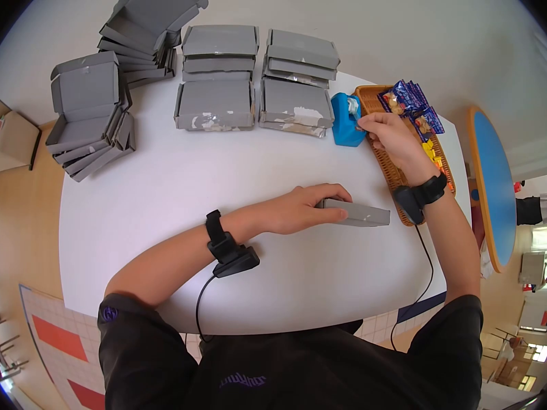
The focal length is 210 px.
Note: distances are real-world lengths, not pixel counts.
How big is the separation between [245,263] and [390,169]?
1.160 ft

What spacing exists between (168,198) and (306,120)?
0.917ft

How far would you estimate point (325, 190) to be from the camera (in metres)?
0.31

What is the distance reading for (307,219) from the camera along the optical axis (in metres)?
0.28

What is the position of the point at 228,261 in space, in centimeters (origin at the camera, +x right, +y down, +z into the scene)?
(-6.5, 8.3, 29.5)

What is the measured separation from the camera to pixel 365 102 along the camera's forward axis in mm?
440

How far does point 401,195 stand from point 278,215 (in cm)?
19.9

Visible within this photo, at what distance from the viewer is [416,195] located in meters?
0.28

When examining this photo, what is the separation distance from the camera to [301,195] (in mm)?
298

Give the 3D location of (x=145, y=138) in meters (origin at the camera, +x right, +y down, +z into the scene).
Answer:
(-0.246, -0.131, 0.338)

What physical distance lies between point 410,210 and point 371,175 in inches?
5.88

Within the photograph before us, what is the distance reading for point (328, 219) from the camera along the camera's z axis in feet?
0.92

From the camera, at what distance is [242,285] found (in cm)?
32.7

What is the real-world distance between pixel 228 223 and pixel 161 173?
173mm

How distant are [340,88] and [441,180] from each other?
32.7 centimetres

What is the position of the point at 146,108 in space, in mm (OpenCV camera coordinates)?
(-265, -204, 348)

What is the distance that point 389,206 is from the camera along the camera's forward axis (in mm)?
418

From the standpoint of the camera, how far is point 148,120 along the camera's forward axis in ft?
1.13
